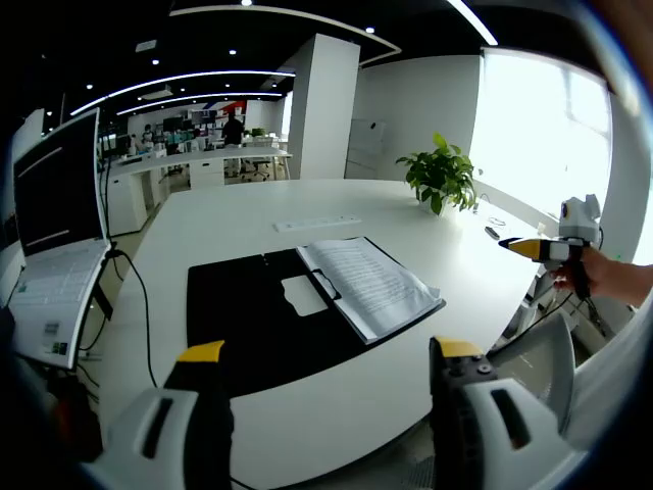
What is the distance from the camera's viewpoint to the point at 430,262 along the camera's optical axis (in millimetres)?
555

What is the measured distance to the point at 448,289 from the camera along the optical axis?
45.6cm

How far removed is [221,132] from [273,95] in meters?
3.034

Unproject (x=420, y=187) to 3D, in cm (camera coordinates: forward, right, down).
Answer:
(89.5, 41.5, -26.4)

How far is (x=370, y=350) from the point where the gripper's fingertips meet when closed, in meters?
0.227

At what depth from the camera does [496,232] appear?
0.885m

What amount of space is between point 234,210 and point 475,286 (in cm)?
81.9

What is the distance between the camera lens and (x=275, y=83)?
503.3cm

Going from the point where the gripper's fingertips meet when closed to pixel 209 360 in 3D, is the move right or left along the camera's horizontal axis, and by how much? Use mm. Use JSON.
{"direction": "left", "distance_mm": 57}

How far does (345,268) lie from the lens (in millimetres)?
468

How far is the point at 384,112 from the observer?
305.6 centimetres

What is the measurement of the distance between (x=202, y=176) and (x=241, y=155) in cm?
50.8

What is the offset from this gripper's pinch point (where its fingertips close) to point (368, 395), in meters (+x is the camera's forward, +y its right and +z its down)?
(0.122, 0.050, 0.146)

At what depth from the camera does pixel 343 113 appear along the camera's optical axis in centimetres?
269.6

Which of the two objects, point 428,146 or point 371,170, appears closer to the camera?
point 428,146

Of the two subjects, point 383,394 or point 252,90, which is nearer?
point 383,394

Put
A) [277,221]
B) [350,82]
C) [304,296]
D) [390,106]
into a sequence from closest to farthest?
[304,296], [277,221], [350,82], [390,106]

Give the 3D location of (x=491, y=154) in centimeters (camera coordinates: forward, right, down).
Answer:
(179.2, 185.8, -104.1)

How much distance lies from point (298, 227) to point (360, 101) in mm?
3977

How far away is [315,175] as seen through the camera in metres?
3.014

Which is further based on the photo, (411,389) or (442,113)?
(442,113)

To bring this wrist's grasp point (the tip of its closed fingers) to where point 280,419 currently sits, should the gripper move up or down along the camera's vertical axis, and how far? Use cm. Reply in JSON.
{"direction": "down", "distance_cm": 15.6}

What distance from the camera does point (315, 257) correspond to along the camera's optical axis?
500mm

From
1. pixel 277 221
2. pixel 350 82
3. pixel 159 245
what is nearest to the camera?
pixel 159 245

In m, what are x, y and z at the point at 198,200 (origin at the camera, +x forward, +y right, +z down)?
(0.804, -0.576, -0.196)

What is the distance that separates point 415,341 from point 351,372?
0.129m

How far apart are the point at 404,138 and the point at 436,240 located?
277.7 centimetres
